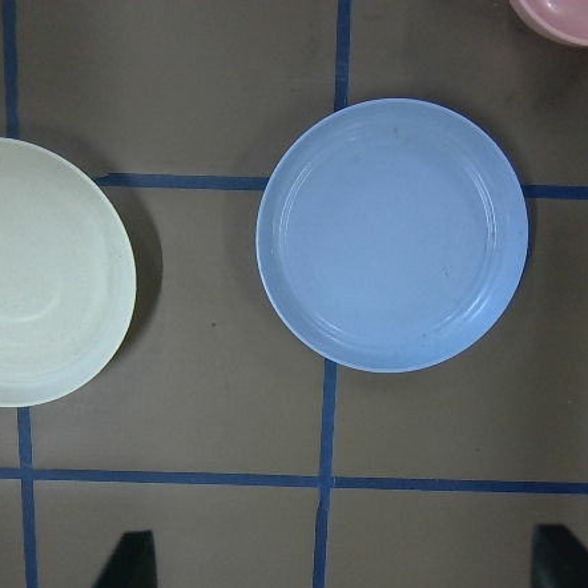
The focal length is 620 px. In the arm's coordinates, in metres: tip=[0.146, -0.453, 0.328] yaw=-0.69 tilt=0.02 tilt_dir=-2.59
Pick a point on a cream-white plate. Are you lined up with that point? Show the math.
Cream-white plate: at (0, 260)
Spot straight below the gripper: (313, 349)
Offset right in the image: about -0.241 m
Offset up in the image: about 0.072 m
Image right, in the arm's axes = (cos(yaw), sin(yaw)) = (cos(-0.69), sin(-0.69)) = (0.771, -0.637)
Image up, in the arm's axes = (-sin(yaw), cos(yaw)) = (0.637, 0.771)
Move = offset right * image right + offset up * image up = -0.241 * (0.771, -0.637) + 0.072 * (0.637, 0.771) = (-0.140, 0.209) m
New position = tip + move = (0.146, -0.453) + (-0.140, 0.209) = (0.006, -0.244) m
Length of the move = sqrt((-0.140)^2 + 0.209^2) = 0.252 m
Lined up (within 0.02 m)? 0.252 >= 0.02, so no
